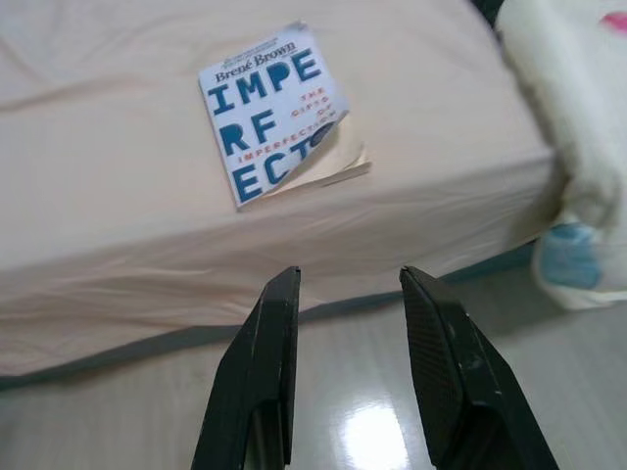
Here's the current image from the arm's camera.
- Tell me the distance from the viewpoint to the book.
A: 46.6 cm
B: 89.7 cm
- A
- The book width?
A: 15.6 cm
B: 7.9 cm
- A
